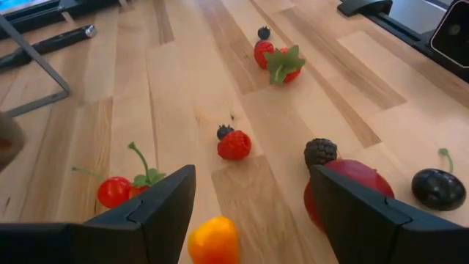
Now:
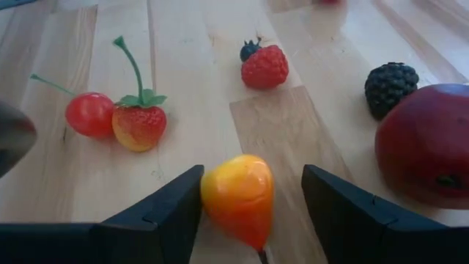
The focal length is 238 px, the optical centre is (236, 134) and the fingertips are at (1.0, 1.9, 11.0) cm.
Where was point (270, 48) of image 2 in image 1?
[235, 134]
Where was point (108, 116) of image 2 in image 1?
[126, 194]
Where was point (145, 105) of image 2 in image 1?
[151, 183]
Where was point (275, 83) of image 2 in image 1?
[242, 156]
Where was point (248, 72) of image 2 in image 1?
[222, 150]
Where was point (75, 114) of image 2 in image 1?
[103, 194]
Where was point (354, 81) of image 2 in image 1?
[300, 147]
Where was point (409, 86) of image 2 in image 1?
[329, 155]
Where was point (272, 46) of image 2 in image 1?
[237, 131]
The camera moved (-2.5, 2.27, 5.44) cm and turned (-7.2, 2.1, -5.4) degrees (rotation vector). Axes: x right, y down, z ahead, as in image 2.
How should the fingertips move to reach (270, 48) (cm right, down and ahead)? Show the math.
Same point in image 1: (235, 134)
Lens distortion: small
Without the rotation = (235, 134) rotated by (7.2, -2.1, 5.4) degrees = (228, 103)
Shift in y = 103 - 48 = 55 px
Pixels from centre = 103 - 134 = -31 px
Depth = (focal length · move down - pixels from centre · move ahead) / shift = (238 · 2.27 - (-31) · 5.44) / 55 = (540.26 - (-168.64)) / 55 = 708.9 / 55 = 12.9 cm
Right of the camera = (x - centre x) · depth / focal length = (270 - 236) · 12.9 / 238 = 1.8 cm
Down from the camera = (y - centre y) · depth / focal length = (48 - 134) · 12.9 / 238 = -4.7 cm
From the fingertips = (right, down, depth) - fingertips = (1.8, -4.7, 12.9) - (1.0, 1.9, 11.0) = (0.8, -6.6, 1.9) cm
Between the fingers? no
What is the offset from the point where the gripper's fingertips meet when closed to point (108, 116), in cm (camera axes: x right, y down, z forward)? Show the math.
Same point in image 1: (126, 194)
Lens distortion: small
Without the rotation = (126, 194) rotated by (7.2, -2.1, 5.4) degrees = (114, 153)
Shift in y = 153 - 116 = 37 px
Pixels from centre = 153 - 134 = 19 px
Depth = (focal length · move down - pixels from centre · move ahead) / shift = (238 · 2.27 - 19 · 5.44) / 37 = (540.26 - 103.36) / 37 = 436.9 / 37 = 11.8 cm
Right of the camera = (x - centre x) · depth / focal length = (108 - 236) · 11.8 / 238 = -6.3 cm
Down from the camera = (y - centre y) · depth / focal length = (116 - 134) · 11.8 / 238 = -0.9 cm
From the fingertips = (right, down, depth) - fingertips = (-6.3, -0.9, 11.8) - (1.0, 1.9, 11.0) = (-7.3, -2.8, 0.8) cm
Between the fingers? no
